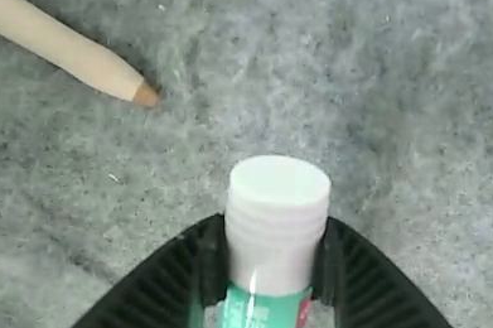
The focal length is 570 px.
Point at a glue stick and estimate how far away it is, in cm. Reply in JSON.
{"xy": [276, 207], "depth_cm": 11.8}
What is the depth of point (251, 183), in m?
0.12
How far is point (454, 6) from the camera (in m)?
0.16
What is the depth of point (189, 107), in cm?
16.7
